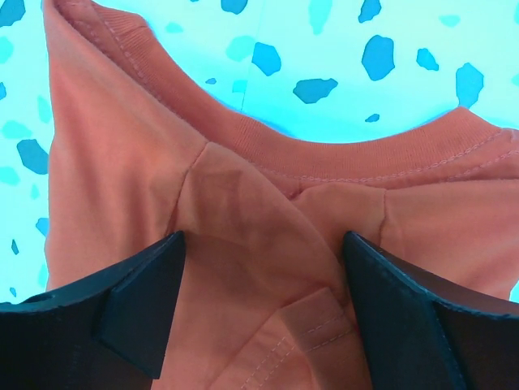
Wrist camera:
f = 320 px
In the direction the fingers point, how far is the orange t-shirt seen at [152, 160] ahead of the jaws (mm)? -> 17 mm.
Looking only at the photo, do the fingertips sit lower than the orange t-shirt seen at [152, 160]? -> Yes.
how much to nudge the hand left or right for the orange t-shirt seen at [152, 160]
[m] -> 0.047 m to the left.
